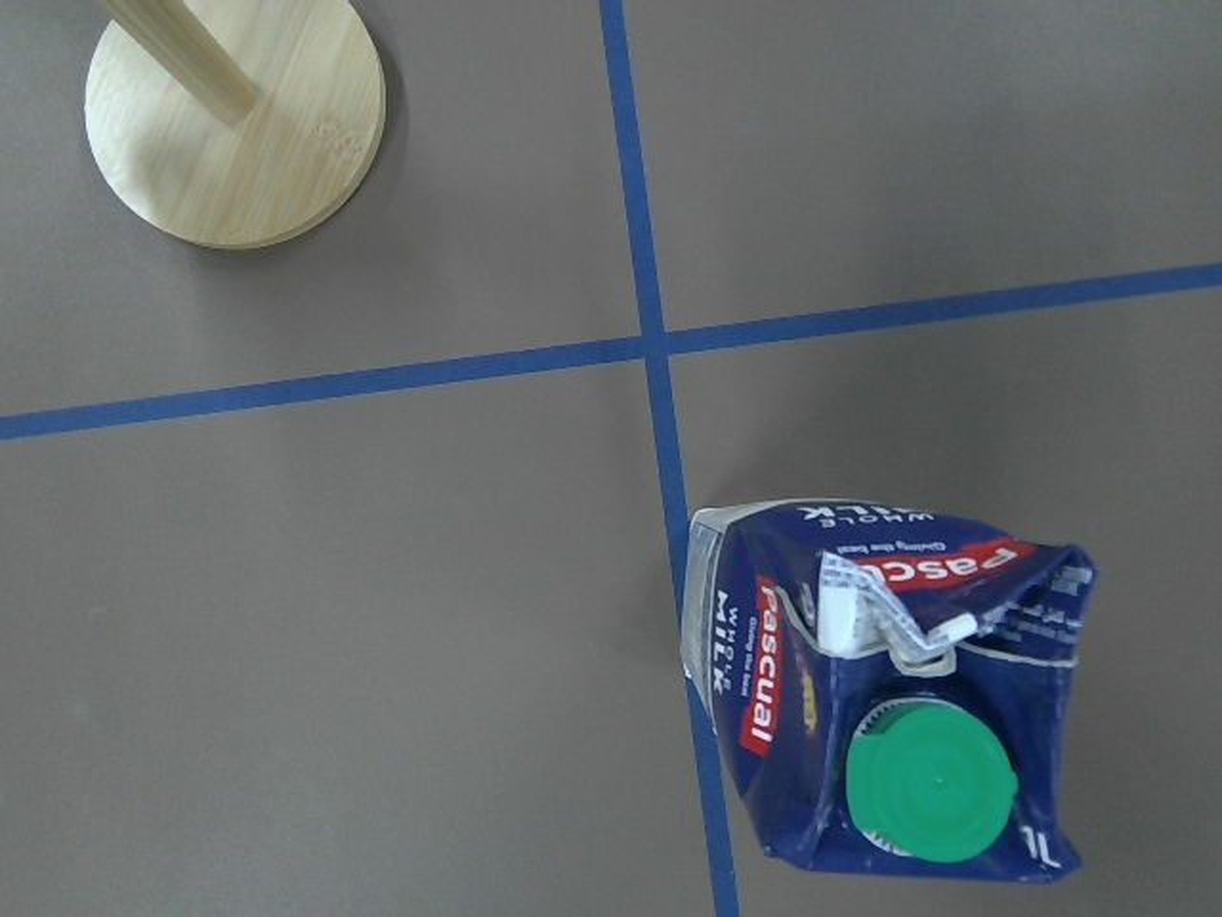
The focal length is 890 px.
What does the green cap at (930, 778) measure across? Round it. 3 centimetres
